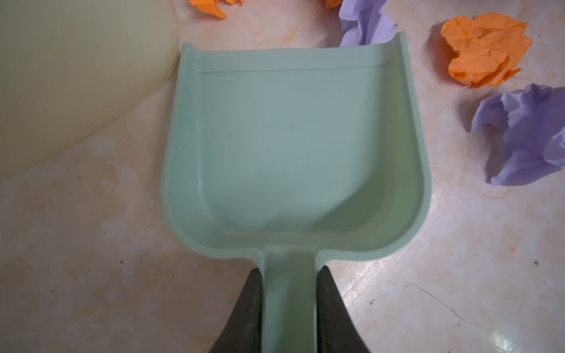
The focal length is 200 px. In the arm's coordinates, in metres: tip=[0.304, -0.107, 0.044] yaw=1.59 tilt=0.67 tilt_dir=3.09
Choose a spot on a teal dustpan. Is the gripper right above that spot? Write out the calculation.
Teal dustpan: pixel (295, 185)
Spot straight below the gripper: (283, 283)
Gap right in the picture ≈ 0.010 m
Gap up in the picture ≈ 0.048 m
Picture right, in the arm's axes = (cos(yaw), sin(yaw)) = (cos(1.59), sin(1.59)) = (-0.019, 1.000)
Picture up, in the arm's axes = (-sin(yaw), cos(yaw)) = (-1.000, -0.019)
Move = gap right * picture right + gap up * picture up = 0.010 * (-0.019, 1.000) + 0.048 * (-1.000, -0.019) = (-0.048, 0.009) m
Goal = tip + move = (0.304, -0.107) + (-0.048, 0.009) = (0.256, -0.098) m
Length of the move = sqrt((-0.048)^2 + 0.009^2) = 0.049 m
Lined up (within 0.02 m)? 0.049 >= 0.02, so no
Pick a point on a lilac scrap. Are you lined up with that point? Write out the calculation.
Lilac scrap: pixel (367, 27)
Spot straight below the gripper: (283, 283)
Gap right in the picture ≈ 0.067 m
Gap up in the picture ≈ 0.159 m
Picture right, in the arm's axes = (cos(yaw), sin(yaw)) = (cos(1.59), sin(1.59)) = (-0.019, 1.000)
Picture up, in the arm's axes = (-sin(yaw), cos(yaw)) = (-1.000, -0.019)
Move = gap right * picture right + gap up * picture up = 0.067 * (-0.019, 1.000) + 0.159 * (-1.000, -0.019) = (-0.160, 0.064) m
Goal = tip + move = (0.304, -0.107) + (-0.160, 0.064) = (0.144, -0.043) m
Length of the move = sqrt((-0.160)^2 + 0.064^2) = 0.172 m
Lined up (within 0.02 m)? 0.172 >= 0.02, so no
